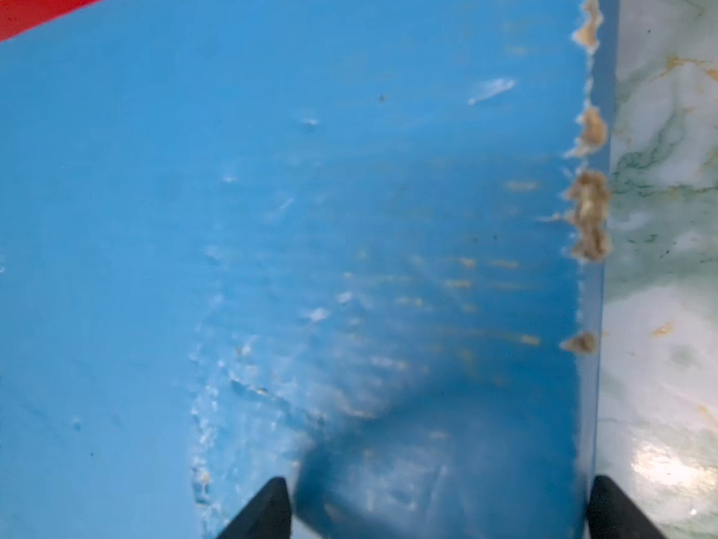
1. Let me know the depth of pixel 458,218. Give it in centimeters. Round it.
7 centimeters.
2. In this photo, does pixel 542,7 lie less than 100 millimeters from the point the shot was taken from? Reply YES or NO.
YES.
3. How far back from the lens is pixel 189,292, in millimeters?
119 millimeters.
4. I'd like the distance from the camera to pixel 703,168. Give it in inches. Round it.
5 inches.
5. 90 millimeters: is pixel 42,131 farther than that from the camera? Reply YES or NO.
YES.
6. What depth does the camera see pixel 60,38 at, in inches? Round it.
6 inches.
